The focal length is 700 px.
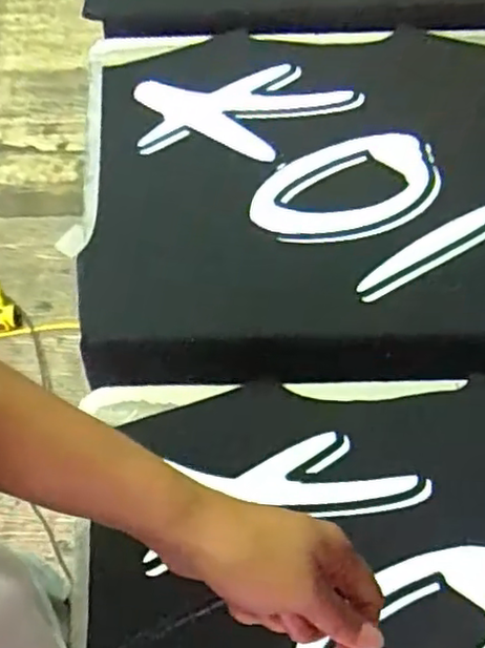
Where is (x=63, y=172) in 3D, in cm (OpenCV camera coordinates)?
(-44.8, -36.8, 173.1)

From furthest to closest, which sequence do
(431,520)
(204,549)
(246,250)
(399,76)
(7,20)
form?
1. (7,20)
2. (399,76)
3. (246,250)
4. (431,520)
5. (204,549)

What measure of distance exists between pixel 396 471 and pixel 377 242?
246mm

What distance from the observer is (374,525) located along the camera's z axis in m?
0.613

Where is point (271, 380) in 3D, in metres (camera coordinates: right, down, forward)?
(0.025, 0.056, 0.670)

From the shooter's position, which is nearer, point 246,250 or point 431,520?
point 431,520

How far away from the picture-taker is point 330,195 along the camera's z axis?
78.0cm

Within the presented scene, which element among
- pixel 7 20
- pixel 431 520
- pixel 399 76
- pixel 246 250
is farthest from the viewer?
pixel 7 20

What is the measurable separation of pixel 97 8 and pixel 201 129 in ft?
0.795

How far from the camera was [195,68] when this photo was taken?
85.5cm

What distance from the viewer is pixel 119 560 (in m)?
0.573

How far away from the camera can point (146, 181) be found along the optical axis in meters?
0.777

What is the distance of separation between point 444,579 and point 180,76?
61.5cm

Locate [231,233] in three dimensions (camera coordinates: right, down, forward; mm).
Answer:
(-15, -92, 757)

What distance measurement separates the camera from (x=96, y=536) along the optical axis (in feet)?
1.891

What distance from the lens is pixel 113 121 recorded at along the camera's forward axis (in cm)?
80.1

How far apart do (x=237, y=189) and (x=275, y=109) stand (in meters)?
0.124

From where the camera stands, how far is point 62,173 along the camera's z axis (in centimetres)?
173.1

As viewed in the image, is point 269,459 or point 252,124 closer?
point 269,459

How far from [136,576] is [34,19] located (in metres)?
1.773

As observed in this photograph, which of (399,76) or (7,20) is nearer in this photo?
(399,76)

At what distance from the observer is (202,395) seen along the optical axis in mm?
655

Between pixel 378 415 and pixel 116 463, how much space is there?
0.360 metres
